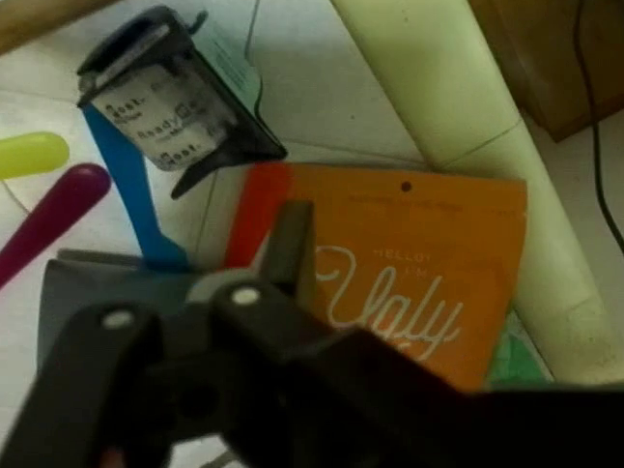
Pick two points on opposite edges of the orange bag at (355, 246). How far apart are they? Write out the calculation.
Real span: about 15.3 cm
Edge pixels: (237, 213), (512, 291)
Span in the image = sqrt((512 - 237)^2 + (291 - 213)^2) = 286 px
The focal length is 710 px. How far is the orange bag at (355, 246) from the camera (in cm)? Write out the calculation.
Depth = focal length * real span / span in the image = 710 * 15.3 / 286 = 38.0 cm
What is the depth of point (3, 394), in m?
0.41
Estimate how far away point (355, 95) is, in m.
0.34
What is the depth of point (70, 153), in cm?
33.5
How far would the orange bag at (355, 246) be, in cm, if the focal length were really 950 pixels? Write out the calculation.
Depth = focal length * real span / span in the image = 950 * 15.3 / 286 = 50.8 cm
